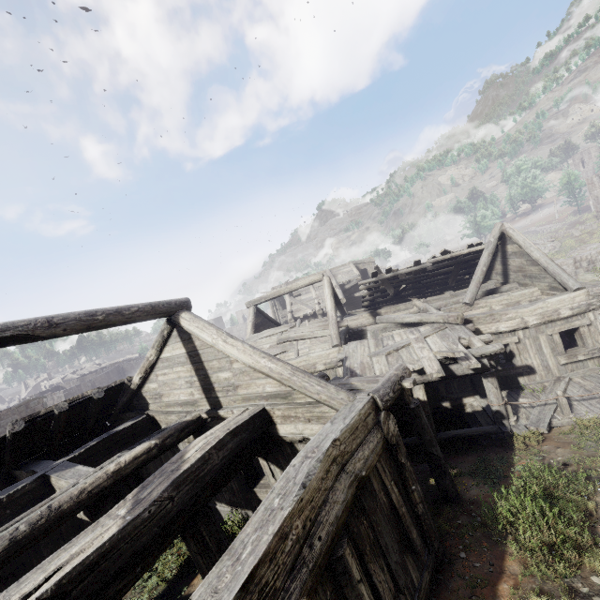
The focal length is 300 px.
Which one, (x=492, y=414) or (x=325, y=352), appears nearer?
(x=492, y=414)

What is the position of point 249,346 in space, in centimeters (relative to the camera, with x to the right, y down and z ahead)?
(-109, 101, 654)

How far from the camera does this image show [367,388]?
636cm

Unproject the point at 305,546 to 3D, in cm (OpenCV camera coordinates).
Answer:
(5, 252, 307)

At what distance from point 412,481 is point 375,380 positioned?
2128 mm

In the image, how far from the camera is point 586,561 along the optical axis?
489cm

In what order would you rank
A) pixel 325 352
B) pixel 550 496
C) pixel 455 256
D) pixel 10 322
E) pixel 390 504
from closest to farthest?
pixel 390 504 < pixel 10 322 < pixel 550 496 < pixel 325 352 < pixel 455 256

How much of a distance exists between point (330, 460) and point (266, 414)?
257 centimetres

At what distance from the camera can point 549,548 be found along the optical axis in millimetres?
5242

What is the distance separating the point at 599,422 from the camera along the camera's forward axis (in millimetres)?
8664

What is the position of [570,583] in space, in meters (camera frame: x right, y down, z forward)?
(4.23, 4.44, 4.70)

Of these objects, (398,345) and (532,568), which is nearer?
(532,568)

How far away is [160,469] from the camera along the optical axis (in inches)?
189

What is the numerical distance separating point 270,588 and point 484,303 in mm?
14510

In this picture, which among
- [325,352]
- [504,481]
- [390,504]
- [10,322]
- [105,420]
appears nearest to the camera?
[390,504]

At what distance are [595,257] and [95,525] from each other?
33.3 meters

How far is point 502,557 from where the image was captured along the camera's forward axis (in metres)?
5.40

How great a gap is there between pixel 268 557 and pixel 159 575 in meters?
7.74

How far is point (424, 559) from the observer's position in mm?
5113

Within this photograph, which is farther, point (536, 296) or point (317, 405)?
point (536, 296)

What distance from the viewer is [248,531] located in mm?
2938

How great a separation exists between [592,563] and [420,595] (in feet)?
9.44

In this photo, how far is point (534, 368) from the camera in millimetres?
11500
